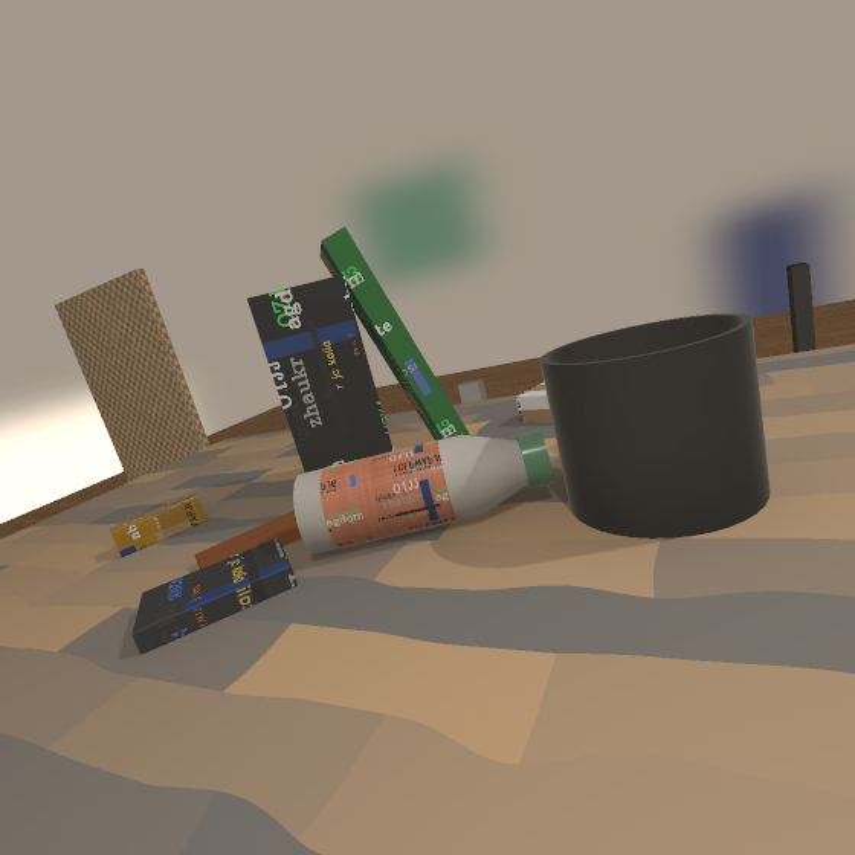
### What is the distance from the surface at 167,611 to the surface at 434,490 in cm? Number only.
14.0

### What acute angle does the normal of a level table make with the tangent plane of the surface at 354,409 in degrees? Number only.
0

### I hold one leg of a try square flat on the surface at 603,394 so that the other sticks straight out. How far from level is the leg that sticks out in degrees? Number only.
0

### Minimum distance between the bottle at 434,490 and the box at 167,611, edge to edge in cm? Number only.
1.1

